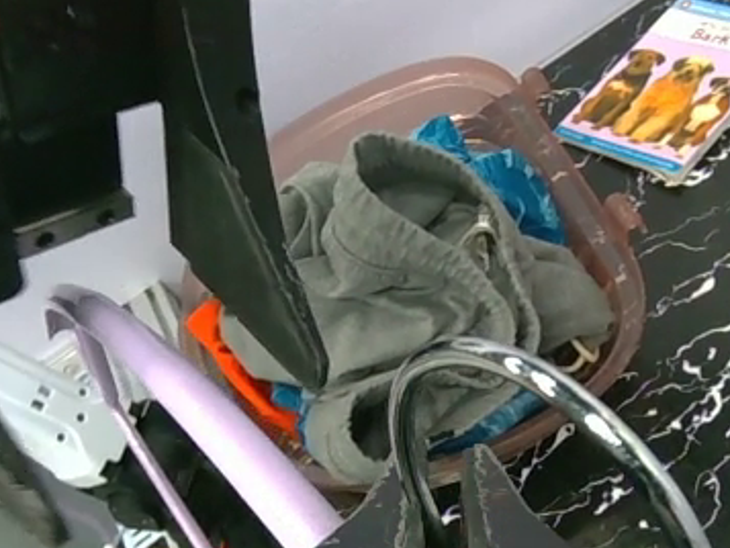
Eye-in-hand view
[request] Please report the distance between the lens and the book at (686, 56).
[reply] Somewhere near 0.800 m.
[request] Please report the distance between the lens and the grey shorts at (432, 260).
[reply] Somewhere near 0.519 m.
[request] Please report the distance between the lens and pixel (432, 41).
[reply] Somewhere near 0.889 m.
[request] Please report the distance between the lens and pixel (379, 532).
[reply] Somewhere near 0.096 m.
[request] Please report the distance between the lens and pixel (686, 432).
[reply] Somewhere near 0.569 m.
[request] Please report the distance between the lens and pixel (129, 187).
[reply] Somewhere near 0.845 m.
